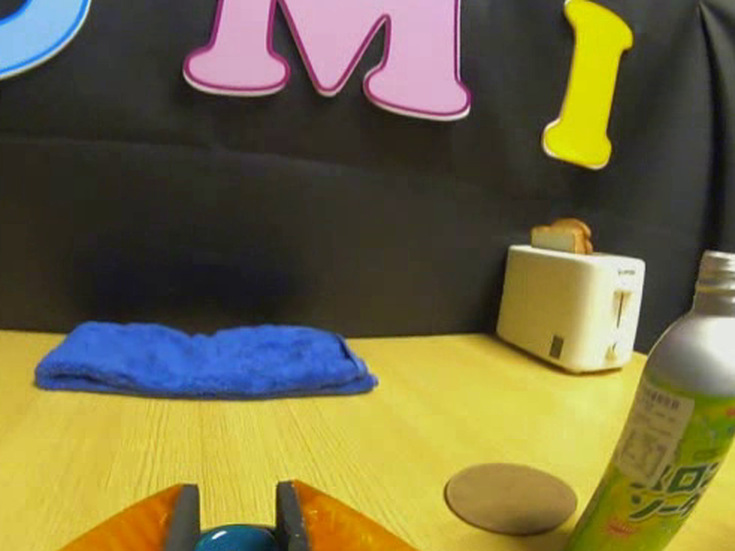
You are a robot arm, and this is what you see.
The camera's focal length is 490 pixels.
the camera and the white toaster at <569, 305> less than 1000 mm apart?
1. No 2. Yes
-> 2
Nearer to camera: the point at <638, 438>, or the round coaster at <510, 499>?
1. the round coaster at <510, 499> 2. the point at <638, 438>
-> 2
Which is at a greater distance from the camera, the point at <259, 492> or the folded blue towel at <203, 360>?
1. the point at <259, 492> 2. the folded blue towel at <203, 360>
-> 2
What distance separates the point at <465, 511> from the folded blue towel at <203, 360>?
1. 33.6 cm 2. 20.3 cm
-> 1
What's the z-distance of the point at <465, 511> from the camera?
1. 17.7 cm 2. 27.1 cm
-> 2
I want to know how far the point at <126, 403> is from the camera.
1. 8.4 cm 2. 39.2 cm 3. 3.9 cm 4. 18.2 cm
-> 2
